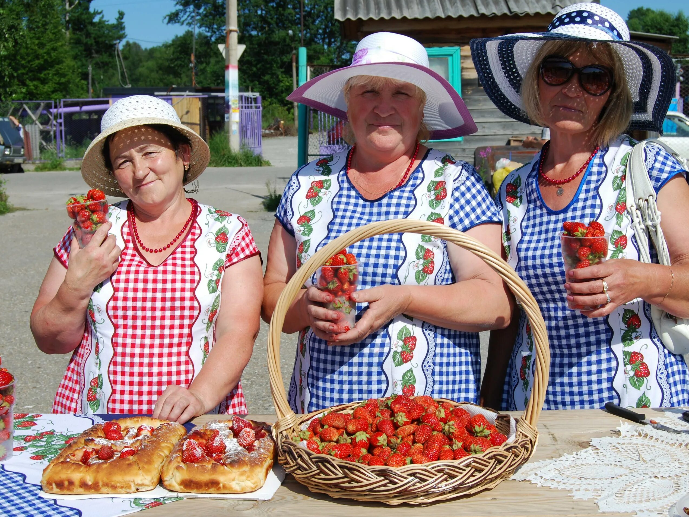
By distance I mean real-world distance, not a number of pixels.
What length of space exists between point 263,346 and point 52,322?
389 centimetres

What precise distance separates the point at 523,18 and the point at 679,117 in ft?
25.8

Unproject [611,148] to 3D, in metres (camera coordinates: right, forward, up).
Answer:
(0.91, 2.39, 0.37)

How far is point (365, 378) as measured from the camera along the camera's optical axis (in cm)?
236

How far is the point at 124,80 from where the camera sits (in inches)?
2963

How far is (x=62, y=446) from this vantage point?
201cm

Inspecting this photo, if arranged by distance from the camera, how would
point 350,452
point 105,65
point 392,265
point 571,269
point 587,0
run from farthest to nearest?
point 105,65 → point 587,0 → point 392,265 → point 571,269 → point 350,452

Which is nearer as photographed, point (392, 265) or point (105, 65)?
point (392, 265)

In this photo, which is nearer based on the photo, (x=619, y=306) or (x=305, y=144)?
(x=619, y=306)

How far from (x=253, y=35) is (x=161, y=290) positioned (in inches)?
2102

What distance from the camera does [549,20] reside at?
9.65 m

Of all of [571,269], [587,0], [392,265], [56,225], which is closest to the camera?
[571,269]

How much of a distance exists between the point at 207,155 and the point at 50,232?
389 inches

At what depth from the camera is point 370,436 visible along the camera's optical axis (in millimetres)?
1714

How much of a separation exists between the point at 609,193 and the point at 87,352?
73.1 inches

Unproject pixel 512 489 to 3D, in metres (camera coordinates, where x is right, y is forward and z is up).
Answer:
(0.41, 1.69, -0.56)

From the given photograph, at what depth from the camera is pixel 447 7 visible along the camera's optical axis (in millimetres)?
9534

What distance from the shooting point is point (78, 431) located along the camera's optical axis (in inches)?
84.1

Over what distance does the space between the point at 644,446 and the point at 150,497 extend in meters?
1.28

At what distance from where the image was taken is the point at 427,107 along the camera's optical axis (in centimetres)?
262

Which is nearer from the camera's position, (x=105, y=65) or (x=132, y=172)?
(x=132, y=172)

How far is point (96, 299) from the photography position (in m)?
2.39

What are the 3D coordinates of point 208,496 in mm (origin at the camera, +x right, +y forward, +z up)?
(-327, 1690, -570)
